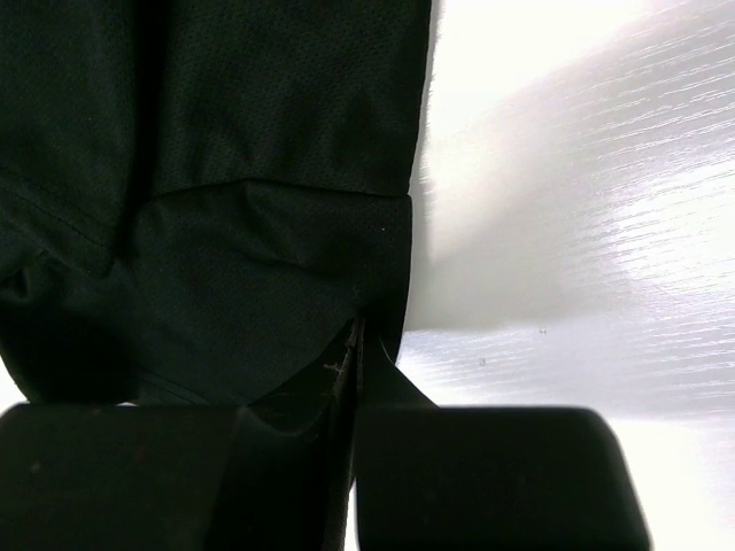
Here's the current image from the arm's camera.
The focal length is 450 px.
How much distance separates the camera from pixel (72, 357)? Roughly is fine. Close to 18cm.
Depth estimate for pixel (195, 75), please. Roughly is fine. 12cm.
Where along the depth axis is pixel (247, 153), counting from the camera? Roughly is fine. Around 13cm.
How far is pixel (29, 214) from where the picture was taken? Roughly is fine. Maybe 15cm.
